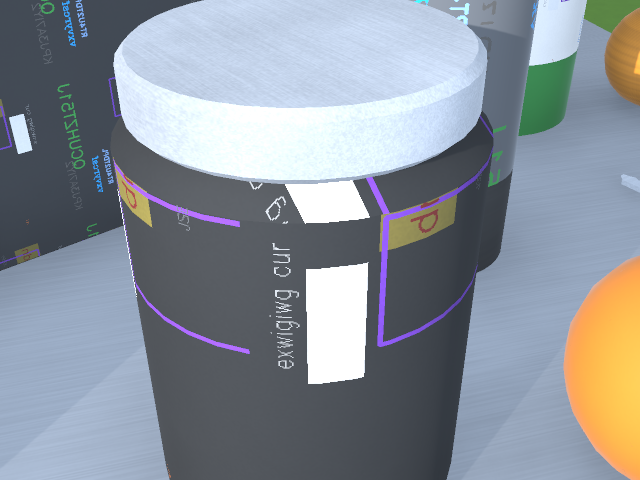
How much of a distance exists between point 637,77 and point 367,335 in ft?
1.083

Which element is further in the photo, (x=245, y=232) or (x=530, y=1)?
(x=530, y=1)

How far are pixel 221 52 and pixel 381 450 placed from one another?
0.096 meters

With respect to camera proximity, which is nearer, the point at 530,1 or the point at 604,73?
the point at 530,1

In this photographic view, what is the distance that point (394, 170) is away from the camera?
0.140 m

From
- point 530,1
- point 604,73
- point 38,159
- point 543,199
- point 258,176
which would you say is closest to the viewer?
point 258,176

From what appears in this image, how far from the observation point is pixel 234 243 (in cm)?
14.0

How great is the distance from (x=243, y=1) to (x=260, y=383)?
0.091 m

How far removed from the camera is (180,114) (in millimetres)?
135

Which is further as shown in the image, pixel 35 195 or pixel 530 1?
pixel 35 195

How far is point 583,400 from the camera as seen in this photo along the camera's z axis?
0.669ft

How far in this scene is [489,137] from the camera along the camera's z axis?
16.3 cm

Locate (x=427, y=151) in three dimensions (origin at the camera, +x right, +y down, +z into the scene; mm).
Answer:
(20, -17, 141)

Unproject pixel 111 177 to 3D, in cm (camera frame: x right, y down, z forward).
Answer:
(-8.9, -2.7, 32.3)

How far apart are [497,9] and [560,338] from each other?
0.118 meters

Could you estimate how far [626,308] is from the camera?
196 mm

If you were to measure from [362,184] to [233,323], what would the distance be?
3.9 centimetres

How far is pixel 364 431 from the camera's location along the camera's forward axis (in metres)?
0.169

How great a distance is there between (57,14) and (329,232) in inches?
7.50

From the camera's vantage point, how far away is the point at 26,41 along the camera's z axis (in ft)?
0.905

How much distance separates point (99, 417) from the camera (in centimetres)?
24.2

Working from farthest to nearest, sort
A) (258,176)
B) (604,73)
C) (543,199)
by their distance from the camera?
(604,73) → (543,199) → (258,176)

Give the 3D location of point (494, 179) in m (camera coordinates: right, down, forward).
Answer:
(0.066, -0.023, 0.285)
